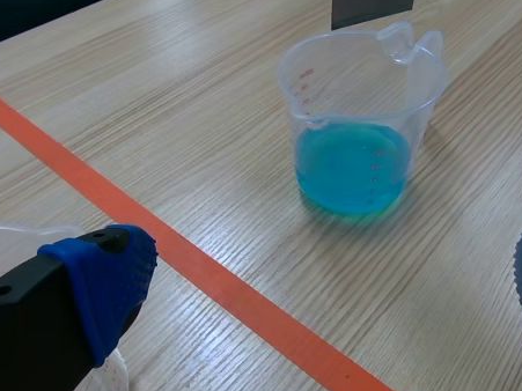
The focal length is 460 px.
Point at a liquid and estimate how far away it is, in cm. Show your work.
Location: (351, 164)
Edges: (296, 168), (407, 168)
Size in the image = 407 - 296 = 111 px
True size: about 6.7 cm
Depth = focal length * true size / size in the image = 460 * 6.7 / 111 = 27.8 cm
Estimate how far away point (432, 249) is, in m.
0.275
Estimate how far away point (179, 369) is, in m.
0.230
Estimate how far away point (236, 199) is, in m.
0.306
